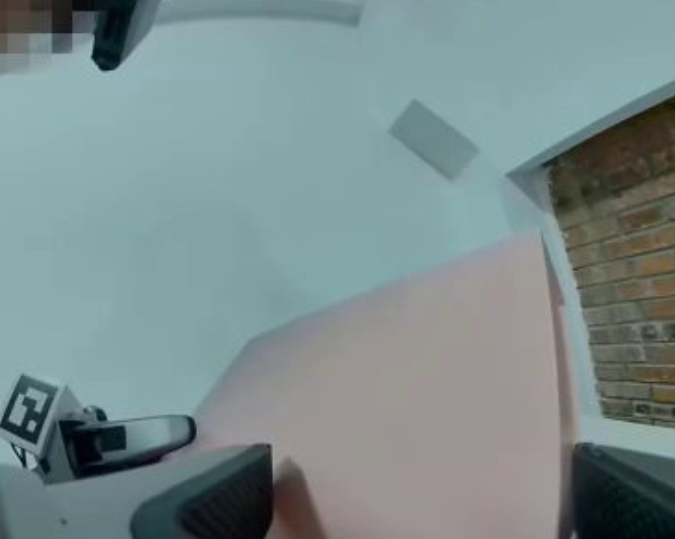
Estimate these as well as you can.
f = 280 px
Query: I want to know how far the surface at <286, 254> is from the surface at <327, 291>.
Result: Approx. 121 mm
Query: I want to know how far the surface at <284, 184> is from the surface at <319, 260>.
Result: Approx. 199 mm
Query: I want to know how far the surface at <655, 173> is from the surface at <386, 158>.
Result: Approx. 679 mm
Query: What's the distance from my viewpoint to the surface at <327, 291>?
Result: Approx. 635 mm
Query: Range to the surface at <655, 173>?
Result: Approx. 372 mm
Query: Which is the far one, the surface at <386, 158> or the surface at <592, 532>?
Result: The surface at <386, 158>
